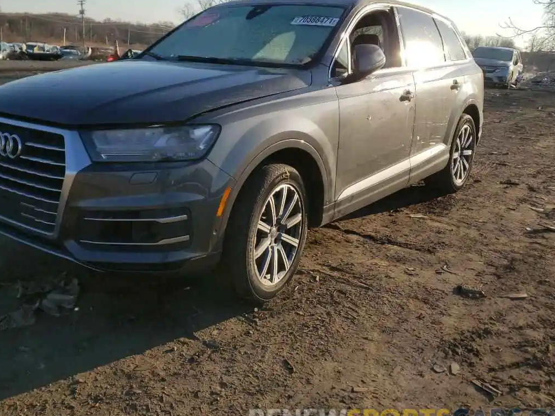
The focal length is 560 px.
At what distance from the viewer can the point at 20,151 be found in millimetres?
2844

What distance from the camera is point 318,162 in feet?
11.5

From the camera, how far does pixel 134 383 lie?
2604 millimetres

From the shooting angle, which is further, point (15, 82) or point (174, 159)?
point (15, 82)

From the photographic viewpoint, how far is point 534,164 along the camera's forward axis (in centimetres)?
765

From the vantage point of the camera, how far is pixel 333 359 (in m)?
2.87

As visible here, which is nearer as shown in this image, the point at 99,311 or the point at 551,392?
the point at 551,392

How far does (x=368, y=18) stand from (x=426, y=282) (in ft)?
6.66

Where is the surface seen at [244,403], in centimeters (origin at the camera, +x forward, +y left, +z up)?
(250, 15, -86)

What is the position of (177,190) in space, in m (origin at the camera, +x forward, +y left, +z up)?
(2.70, 0.49, 0.08)

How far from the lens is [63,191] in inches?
106

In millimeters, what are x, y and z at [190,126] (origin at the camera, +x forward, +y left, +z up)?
(2745, 428, 401)

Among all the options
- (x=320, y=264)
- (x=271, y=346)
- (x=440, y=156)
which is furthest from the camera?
(x=440, y=156)

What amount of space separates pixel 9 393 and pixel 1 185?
1.12 meters

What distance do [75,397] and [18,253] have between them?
1.72 metres

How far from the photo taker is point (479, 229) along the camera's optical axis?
488cm

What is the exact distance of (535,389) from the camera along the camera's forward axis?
267 cm

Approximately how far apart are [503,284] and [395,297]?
0.81m

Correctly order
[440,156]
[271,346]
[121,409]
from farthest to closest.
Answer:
1. [440,156]
2. [271,346]
3. [121,409]

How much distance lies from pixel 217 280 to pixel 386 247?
1.60m

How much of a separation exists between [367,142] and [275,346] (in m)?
1.72

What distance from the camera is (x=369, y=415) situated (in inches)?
96.6

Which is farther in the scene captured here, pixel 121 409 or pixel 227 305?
pixel 227 305
